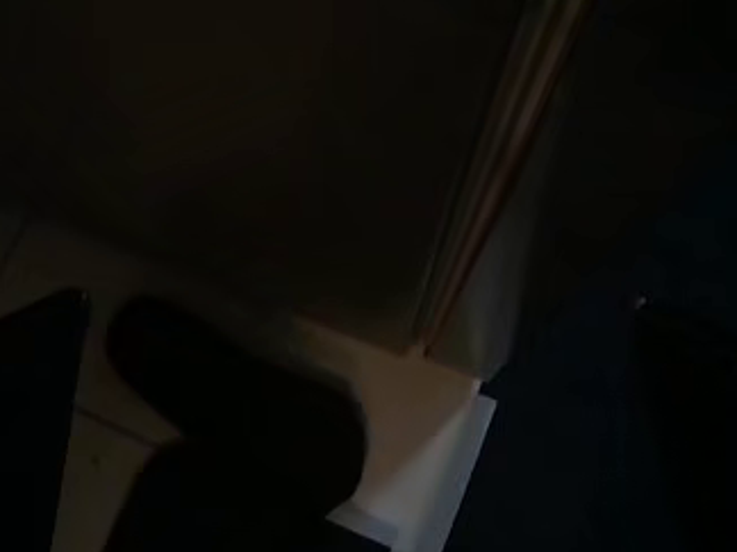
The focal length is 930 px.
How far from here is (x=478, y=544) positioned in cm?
67.8

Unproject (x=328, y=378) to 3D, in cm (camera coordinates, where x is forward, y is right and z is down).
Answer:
(70.1, -3.0, 7.5)

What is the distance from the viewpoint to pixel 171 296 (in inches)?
27.89

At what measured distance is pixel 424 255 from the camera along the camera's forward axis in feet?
1.49

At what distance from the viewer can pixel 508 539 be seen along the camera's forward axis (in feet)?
2.23

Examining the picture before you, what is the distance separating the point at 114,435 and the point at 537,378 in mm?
315

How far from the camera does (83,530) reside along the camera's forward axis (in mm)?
673

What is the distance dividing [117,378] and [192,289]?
87 millimetres

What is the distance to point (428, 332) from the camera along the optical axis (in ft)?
1.99

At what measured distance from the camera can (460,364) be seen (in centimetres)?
66.3

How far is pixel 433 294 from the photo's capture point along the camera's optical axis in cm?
51.7

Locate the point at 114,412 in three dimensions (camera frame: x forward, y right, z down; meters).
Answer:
(0.695, -0.189, 0.101)

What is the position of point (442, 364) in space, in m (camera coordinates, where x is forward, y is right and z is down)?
(0.687, 0.052, 0.062)

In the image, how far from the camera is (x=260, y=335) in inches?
27.75
